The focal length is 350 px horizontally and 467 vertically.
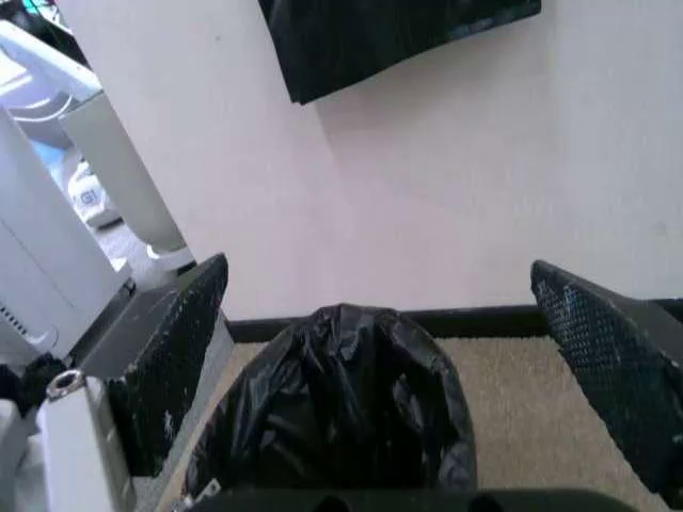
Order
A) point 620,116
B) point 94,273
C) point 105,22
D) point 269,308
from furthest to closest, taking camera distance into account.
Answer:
point 94,273 → point 269,308 → point 105,22 → point 620,116

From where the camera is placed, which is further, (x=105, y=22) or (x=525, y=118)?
(x=105, y=22)

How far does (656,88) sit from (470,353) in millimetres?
382

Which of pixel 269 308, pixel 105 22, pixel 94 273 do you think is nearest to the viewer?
pixel 105 22

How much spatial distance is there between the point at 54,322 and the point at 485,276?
4.079 ft

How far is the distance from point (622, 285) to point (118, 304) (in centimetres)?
148.9

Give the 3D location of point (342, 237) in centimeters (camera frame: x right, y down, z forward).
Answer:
(0.7, -3.0, 63.4)

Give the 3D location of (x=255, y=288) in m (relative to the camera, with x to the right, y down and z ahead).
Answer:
(-0.187, 0.049, 0.782)

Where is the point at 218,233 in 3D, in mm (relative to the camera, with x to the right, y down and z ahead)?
(-253, -42, 729)

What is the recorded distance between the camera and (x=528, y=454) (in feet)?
1.593

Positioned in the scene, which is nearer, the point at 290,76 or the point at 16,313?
the point at 290,76

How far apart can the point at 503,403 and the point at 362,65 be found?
440 mm

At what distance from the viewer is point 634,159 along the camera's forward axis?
0.416 m

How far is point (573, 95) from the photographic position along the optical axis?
405 mm

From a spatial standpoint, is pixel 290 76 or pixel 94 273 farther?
pixel 94 273

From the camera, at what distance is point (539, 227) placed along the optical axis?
49.9 cm

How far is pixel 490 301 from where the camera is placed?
0.595m

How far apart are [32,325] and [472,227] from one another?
1.235 metres

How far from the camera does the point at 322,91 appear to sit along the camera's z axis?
44.4 cm

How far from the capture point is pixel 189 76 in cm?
55.2

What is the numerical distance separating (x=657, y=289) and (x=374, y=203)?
41.7cm

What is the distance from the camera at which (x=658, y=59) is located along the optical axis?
363 millimetres

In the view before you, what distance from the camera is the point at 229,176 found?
64.0 centimetres
